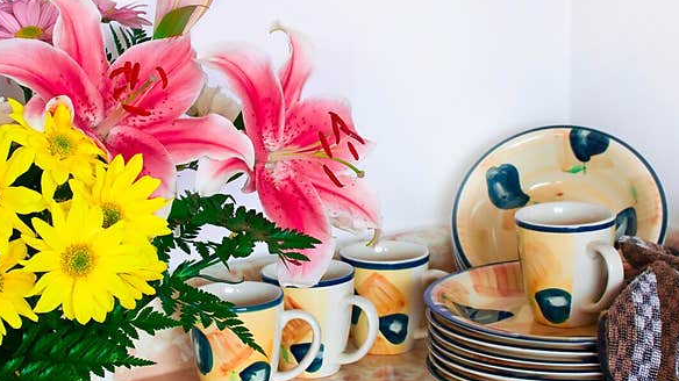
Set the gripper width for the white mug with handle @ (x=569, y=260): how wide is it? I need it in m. 0.11 m
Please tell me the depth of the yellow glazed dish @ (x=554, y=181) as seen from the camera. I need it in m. 1.74 m
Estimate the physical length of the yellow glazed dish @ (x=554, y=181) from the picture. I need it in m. 0.20 m
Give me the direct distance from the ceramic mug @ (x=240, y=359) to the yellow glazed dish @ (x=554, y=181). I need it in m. 0.40 m
